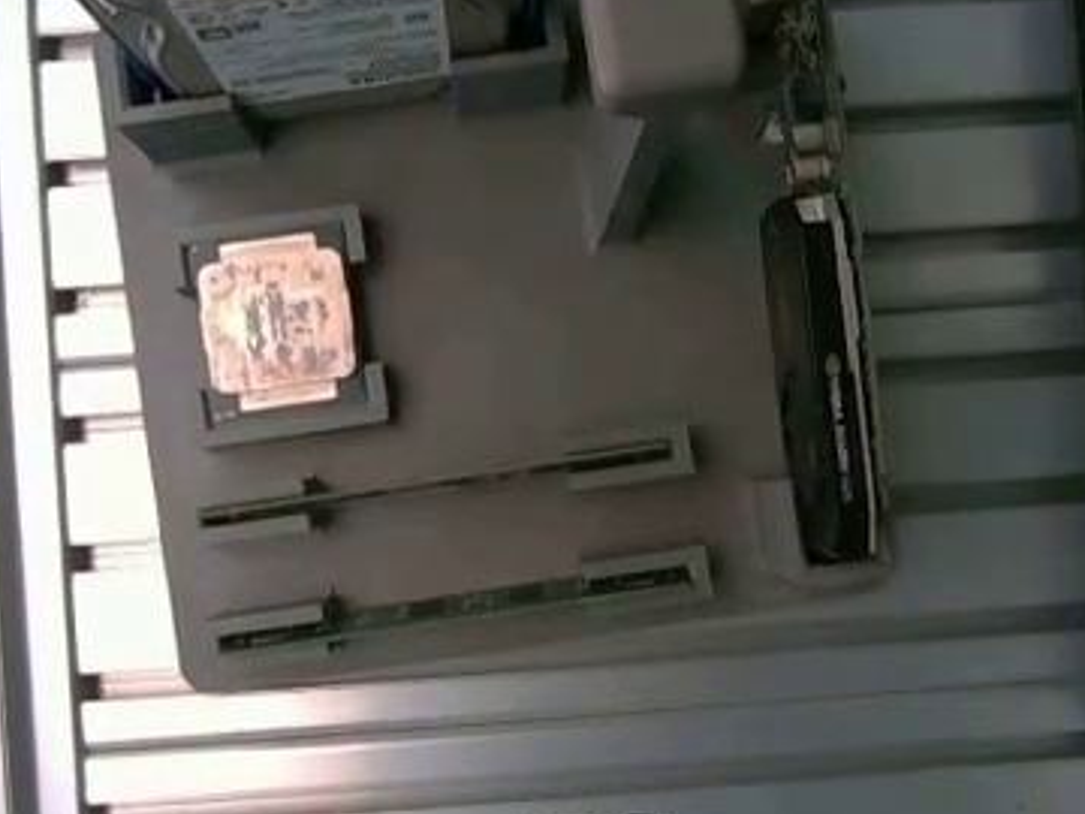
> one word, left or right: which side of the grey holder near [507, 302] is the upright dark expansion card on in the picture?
Right.
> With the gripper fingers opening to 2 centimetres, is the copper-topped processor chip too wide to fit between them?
Yes.
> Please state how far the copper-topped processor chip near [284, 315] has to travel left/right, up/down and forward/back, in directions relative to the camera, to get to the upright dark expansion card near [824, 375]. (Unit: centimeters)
14 centimetres right; 2 centimetres down; 6 centimetres back.
